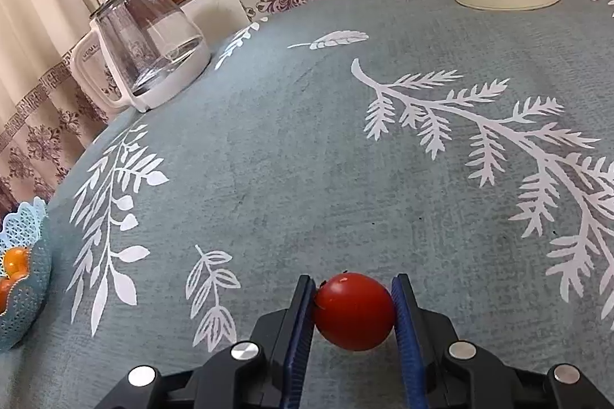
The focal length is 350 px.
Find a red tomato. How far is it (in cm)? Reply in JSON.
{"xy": [355, 309], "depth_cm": 10.7}
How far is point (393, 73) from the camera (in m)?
0.247
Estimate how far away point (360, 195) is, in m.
0.180
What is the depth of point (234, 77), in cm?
36.5
